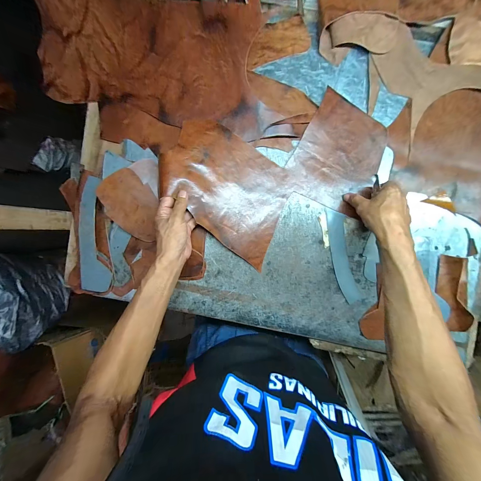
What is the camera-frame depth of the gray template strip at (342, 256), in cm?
45.9
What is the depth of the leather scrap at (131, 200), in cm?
44.6
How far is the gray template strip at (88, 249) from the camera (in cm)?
45.1
